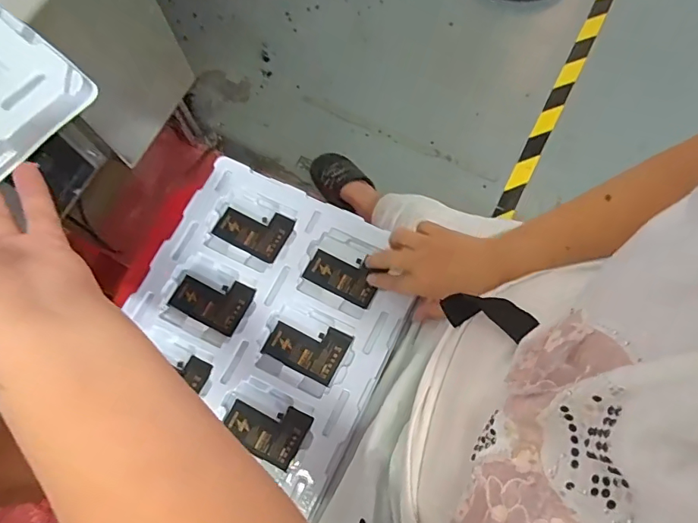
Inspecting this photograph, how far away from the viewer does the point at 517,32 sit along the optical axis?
4.194ft

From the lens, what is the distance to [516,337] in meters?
0.295

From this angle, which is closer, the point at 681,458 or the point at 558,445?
the point at 681,458

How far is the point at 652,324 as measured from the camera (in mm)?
186

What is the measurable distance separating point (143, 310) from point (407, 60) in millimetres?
1026

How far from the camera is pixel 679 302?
0.181 meters

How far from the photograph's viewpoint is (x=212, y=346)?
494mm

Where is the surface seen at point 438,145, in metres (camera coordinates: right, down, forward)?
(0.224, -0.291, 1.181)

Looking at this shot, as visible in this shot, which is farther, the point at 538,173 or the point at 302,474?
the point at 538,173

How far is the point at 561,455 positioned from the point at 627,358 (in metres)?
0.049

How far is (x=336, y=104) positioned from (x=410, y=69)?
0.218 meters

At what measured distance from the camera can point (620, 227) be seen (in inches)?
13.55

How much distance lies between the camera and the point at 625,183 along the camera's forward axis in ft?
1.153

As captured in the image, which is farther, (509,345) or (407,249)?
(407,249)

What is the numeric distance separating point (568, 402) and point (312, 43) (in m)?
1.279

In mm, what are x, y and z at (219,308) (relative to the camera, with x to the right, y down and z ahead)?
(-143, 53, 511)

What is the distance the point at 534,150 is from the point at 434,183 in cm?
27.4

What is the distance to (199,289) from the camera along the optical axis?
521 mm

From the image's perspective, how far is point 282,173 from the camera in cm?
117.0

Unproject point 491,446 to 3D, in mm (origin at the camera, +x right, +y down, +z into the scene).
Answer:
(70, 91, 221)

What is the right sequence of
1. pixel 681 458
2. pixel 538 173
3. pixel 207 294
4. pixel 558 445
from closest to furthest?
pixel 681 458 → pixel 558 445 → pixel 207 294 → pixel 538 173

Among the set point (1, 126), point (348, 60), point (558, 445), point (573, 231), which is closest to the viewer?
point (558, 445)

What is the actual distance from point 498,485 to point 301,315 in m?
0.329
